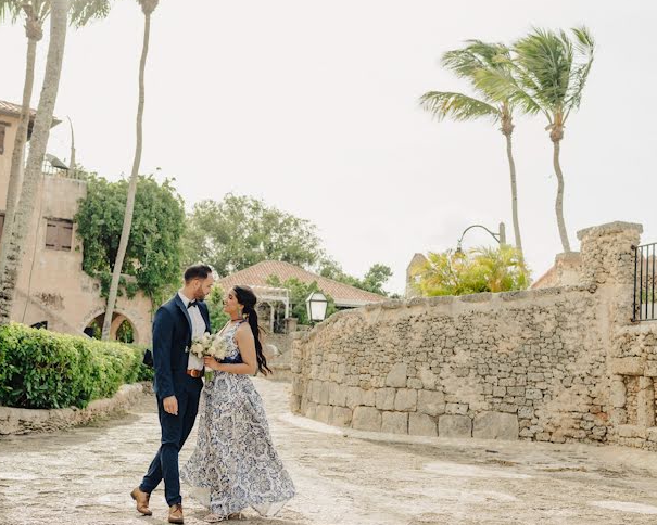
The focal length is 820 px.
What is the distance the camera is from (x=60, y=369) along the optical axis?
428 inches

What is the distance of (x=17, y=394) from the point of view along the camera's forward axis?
10.4 meters

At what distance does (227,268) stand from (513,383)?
44.7 m

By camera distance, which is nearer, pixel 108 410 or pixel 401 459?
pixel 401 459

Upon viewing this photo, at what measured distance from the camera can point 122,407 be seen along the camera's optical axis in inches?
594

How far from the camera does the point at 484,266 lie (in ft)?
52.9

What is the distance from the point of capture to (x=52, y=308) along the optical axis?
26.8m

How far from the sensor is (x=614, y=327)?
502 inches

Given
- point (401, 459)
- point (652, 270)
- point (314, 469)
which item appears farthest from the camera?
point (652, 270)

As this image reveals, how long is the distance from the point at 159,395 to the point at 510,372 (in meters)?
8.63

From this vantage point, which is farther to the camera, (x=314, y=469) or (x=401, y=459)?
(x=401, y=459)

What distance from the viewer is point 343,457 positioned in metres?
9.87

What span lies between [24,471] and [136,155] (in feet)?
58.0

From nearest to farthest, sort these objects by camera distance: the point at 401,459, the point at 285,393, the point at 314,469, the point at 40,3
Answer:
1. the point at 314,469
2. the point at 401,459
3. the point at 40,3
4. the point at 285,393

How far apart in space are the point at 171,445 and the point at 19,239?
276 inches

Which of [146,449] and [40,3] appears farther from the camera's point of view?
[40,3]

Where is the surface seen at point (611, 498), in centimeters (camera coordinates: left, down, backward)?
(-265, 221, -770)

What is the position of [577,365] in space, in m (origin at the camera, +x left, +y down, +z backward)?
(-3.91, 1.62, -12.97)

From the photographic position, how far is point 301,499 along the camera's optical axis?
21.7 feet

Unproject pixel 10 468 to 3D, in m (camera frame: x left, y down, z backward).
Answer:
(2.89, 1.87, -7.47)

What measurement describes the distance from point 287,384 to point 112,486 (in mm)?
22585

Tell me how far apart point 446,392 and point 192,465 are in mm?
7997

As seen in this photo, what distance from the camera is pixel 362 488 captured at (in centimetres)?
740
